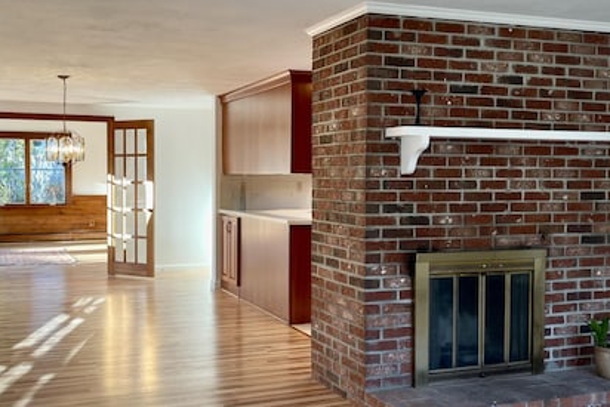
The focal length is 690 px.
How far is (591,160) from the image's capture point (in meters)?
4.39

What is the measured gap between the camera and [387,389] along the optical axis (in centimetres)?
388

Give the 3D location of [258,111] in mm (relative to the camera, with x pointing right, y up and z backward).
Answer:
(-467, 915, -6820)

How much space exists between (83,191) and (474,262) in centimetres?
1032

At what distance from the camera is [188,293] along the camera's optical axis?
752cm

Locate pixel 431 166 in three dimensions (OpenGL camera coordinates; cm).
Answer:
(72, 21, -398)

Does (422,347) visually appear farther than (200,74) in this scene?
No

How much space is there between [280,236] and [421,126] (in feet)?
8.74

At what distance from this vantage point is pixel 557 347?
4327 mm

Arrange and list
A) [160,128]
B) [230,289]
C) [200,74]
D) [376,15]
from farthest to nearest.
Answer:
[160,128]
[230,289]
[200,74]
[376,15]

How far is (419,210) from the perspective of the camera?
3.96 metres

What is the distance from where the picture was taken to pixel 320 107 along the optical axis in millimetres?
4298

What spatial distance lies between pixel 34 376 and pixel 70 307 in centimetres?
242

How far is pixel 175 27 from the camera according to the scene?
4.24 metres

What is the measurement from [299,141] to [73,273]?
4.45 metres

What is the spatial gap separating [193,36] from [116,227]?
485 centimetres

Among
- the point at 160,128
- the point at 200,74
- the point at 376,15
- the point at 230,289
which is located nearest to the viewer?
the point at 376,15

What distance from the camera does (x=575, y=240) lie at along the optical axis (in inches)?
172

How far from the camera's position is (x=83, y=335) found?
5.54 metres

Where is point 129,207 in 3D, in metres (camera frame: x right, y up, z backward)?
(-2.29, -0.06, -8.86)

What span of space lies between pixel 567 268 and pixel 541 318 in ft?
1.21

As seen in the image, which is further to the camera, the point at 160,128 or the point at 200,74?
the point at 160,128

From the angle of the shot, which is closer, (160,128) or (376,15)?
(376,15)
